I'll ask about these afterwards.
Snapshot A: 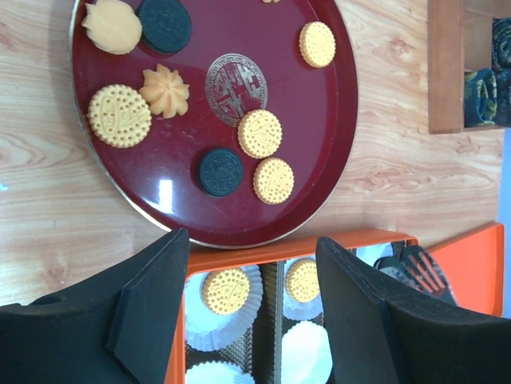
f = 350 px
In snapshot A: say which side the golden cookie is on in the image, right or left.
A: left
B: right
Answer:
A: left
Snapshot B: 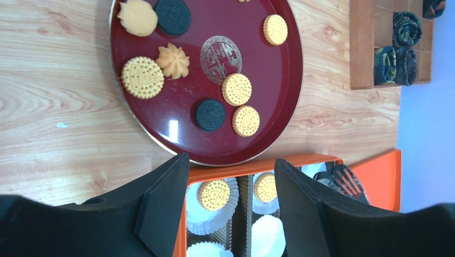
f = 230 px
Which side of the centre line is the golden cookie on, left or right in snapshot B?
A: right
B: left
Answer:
B: left
